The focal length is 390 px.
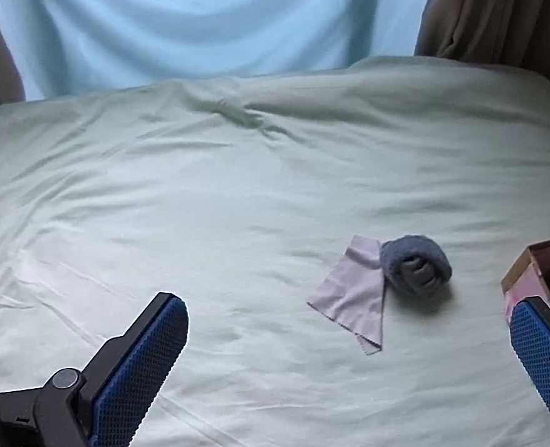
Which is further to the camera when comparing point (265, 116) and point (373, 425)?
point (265, 116)

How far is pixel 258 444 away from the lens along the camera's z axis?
395mm

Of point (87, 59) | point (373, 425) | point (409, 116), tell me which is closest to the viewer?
point (373, 425)

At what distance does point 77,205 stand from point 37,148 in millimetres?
222

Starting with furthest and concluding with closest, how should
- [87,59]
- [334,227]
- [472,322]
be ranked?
[87,59] → [334,227] → [472,322]

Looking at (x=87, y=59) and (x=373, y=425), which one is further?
(x=87, y=59)

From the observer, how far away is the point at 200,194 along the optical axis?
61.1cm

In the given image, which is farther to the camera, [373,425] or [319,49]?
[319,49]

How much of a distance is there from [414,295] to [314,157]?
0.289 m

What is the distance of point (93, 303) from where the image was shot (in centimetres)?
50.5

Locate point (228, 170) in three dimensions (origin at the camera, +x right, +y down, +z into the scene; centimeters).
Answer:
(-7.9, -8.8, 63.9)

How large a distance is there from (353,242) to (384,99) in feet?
1.032

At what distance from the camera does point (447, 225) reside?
548 mm

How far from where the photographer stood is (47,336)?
1.550 ft

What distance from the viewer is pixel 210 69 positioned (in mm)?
994

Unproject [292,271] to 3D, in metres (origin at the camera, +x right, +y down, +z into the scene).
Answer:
(0.023, 0.065, 0.524)

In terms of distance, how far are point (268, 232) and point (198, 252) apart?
10.7 cm

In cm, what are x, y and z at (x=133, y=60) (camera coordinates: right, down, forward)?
(-40.8, -43.3, 94.4)

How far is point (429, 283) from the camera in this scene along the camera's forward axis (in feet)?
1.500

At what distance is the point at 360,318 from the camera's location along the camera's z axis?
0.476 meters

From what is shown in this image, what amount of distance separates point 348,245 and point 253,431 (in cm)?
28.8

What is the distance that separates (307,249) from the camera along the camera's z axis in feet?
1.780

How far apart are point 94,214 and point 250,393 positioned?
1.252 ft
